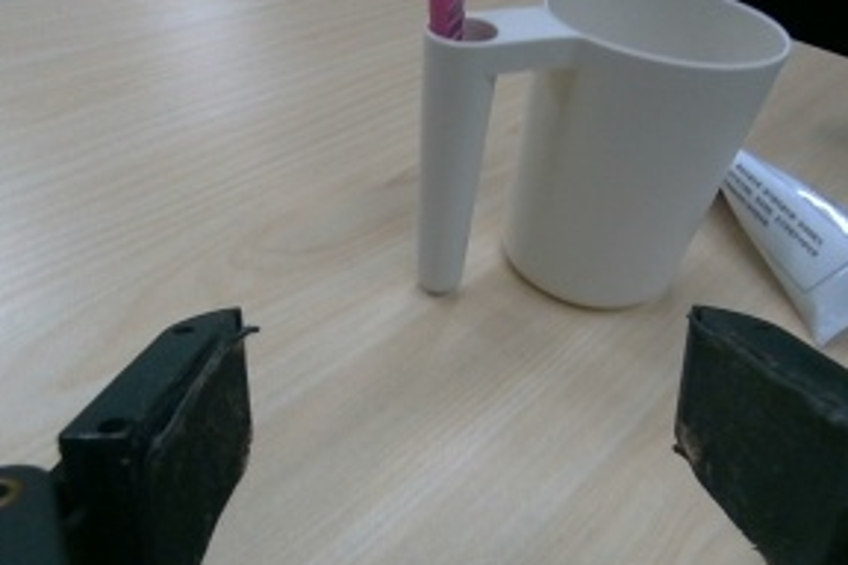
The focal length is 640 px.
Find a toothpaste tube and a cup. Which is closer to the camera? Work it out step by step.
Toothpaste tube: pixel (825, 242), depth ~ 24.0 cm
Cup: pixel (637, 139), depth ~ 19.0 cm
Comparison: 19.0 < 24.0
Answer: cup
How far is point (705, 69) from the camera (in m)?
0.17
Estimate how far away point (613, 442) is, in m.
0.20
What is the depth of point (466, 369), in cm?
21.8
